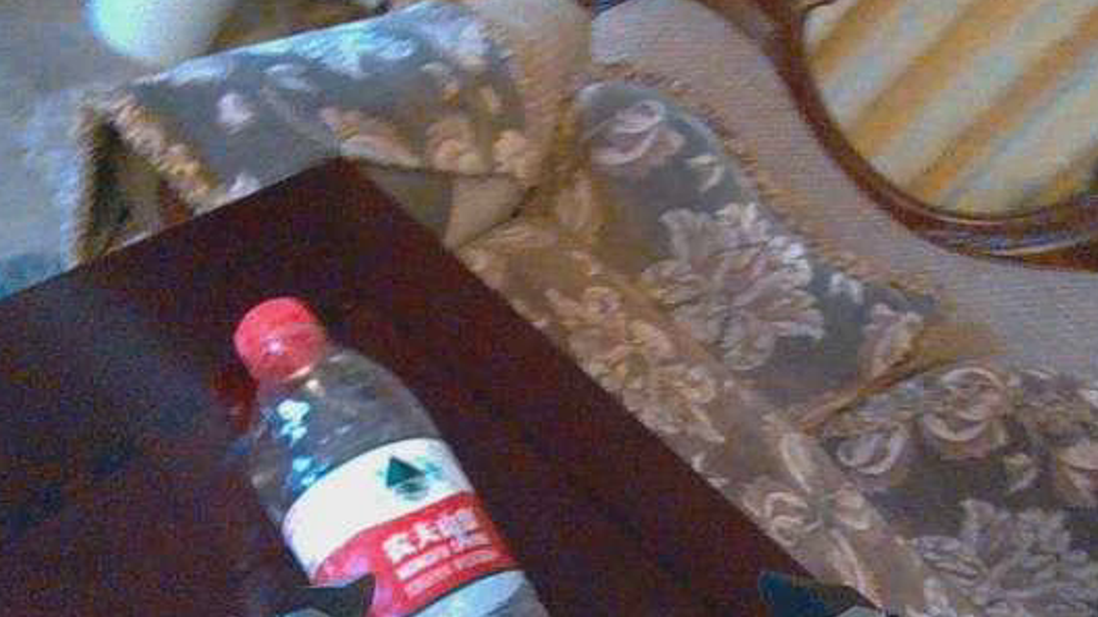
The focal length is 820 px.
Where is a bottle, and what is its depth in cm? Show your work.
Location: (366, 493)
Edges: (294, 552), (454, 456)
Span in pixels = √((454 - 294)² + (552 - 456)²) = 187 px
Real span ≈ 6.3 cm
Depth = focal length · real span / span in pixels = 820 · 6.3 / 187 = 27.6 cm
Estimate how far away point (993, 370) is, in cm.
128.5
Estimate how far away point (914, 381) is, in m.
1.33
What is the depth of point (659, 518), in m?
0.41
